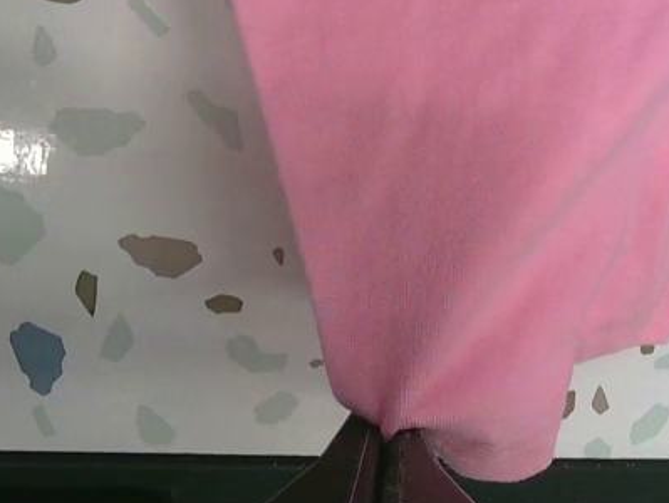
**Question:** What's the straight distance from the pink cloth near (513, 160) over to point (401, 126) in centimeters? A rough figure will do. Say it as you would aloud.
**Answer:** three centimetres

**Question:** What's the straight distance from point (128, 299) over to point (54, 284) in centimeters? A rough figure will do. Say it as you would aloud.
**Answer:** two centimetres

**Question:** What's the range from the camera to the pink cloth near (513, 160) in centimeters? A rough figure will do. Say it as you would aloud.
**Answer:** seventeen centimetres

